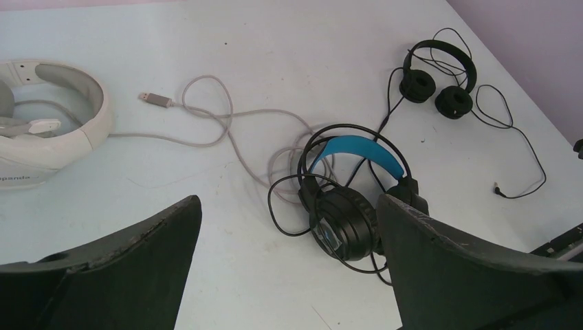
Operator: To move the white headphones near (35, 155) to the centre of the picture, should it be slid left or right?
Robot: Right
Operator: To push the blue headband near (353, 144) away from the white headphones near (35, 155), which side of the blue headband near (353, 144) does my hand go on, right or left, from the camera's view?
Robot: Left
